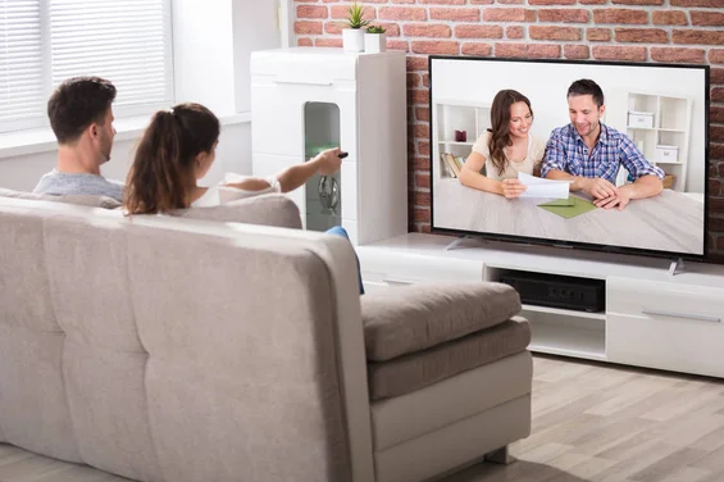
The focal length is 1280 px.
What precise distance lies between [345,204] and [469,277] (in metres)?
0.73

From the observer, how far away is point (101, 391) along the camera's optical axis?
3562 mm

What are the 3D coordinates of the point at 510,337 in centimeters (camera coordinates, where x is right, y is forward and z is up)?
(42, 360, -27)

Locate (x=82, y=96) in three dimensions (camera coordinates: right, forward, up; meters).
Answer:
(-0.82, 3.74, 0.42)

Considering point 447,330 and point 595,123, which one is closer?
point 447,330

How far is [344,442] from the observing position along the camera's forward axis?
3157mm

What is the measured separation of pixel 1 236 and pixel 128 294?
1.67ft

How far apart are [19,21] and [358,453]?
3.07 metres

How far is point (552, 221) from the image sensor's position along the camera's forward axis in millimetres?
5154

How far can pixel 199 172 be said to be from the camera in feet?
11.4

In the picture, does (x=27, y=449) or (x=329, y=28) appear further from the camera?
(x=329, y=28)

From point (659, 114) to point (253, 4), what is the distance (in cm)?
220

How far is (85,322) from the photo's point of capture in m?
3.53

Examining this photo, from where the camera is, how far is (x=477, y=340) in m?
3.50

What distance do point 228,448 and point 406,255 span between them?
2.14m

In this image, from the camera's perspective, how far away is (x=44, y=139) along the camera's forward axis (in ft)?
17.4

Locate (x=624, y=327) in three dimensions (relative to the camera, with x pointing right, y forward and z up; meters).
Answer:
(0.98, 4.78, -0.32)

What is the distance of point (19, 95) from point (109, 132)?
74.8 inches

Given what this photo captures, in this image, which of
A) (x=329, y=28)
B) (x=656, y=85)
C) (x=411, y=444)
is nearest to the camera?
(x=411, y=444)

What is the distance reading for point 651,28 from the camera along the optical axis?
5.03 metres

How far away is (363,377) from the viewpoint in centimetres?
317

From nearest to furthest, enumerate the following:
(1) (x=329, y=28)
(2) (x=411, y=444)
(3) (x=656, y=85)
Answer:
(2) (x=411, y=444) < (3) (x=656, y=85) < (1) (x=329, y=28)

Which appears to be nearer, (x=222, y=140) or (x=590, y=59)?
(x=590, y=59)
